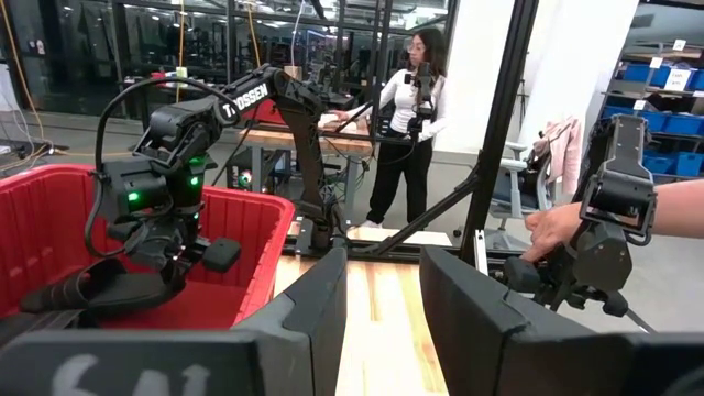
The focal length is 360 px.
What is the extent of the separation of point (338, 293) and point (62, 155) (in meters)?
4.379

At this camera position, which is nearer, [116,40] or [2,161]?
[2,161]

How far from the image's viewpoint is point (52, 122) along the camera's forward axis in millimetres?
4287

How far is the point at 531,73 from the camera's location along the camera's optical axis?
173.06 inches

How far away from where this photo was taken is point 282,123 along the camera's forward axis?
2314 millimetres

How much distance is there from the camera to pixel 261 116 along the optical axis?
231.8 centimetres

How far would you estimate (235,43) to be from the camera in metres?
4.382

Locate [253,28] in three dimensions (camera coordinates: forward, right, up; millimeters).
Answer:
(4302, -1226, 2106)

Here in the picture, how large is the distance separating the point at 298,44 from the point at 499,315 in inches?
186.17

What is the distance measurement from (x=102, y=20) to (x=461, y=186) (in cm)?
520.7

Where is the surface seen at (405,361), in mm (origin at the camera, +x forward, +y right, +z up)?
(597, 86, -269)

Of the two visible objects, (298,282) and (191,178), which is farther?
(191,178)

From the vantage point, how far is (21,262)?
569mm

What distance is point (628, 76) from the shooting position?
4578 millimetres

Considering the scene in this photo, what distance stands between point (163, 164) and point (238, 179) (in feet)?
7.347

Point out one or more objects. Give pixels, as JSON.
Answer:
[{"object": "person", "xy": [408, 121]}]

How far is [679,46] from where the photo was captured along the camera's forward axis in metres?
4.419

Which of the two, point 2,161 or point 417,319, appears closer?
point 417,319
